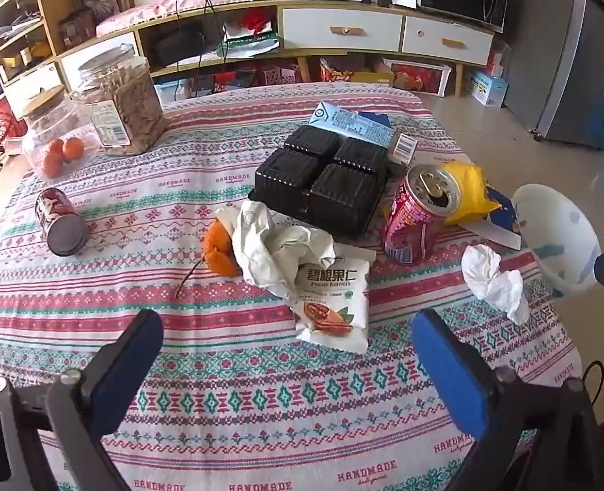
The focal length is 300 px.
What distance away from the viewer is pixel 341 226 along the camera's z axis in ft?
0.808

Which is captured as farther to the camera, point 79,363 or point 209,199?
point 209,199

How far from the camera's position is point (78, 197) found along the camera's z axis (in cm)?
31.1

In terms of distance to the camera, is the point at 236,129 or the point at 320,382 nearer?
the point at 320,382

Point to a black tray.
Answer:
(324, 178)

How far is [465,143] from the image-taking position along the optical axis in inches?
36.68

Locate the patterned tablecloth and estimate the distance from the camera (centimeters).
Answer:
(213,389), 19.3 centimeters

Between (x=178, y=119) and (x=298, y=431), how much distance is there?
437 mm

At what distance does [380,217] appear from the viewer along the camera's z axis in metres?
0.293

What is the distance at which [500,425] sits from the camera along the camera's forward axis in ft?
0.169

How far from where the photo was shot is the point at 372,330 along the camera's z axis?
0.730 ft

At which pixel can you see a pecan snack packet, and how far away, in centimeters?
(336, 307), 22.1 centimeters

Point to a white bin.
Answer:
(562, 239)

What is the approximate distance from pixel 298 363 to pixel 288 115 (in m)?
0.345

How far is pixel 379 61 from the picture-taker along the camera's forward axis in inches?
42.54

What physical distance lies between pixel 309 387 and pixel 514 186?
980 millimetres

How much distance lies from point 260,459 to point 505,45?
167.3 centimetres

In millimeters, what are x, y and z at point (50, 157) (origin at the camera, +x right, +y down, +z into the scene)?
(-385, -130, 322)

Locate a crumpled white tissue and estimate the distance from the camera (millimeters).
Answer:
[496, 282], 198 millimeters

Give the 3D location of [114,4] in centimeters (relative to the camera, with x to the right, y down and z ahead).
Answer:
(-80.4, -103.8, 77.4)

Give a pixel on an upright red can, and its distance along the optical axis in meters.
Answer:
[419,210], 0.201 meters

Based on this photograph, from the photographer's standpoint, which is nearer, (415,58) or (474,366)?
(474,366)

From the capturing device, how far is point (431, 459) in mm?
155
